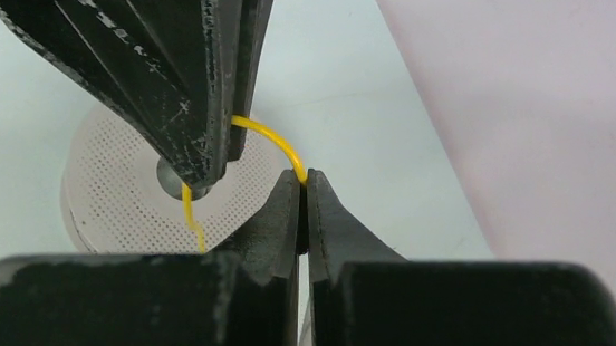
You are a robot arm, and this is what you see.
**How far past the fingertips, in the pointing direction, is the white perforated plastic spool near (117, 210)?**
9 centimeters

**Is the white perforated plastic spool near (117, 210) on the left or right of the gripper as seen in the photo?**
left

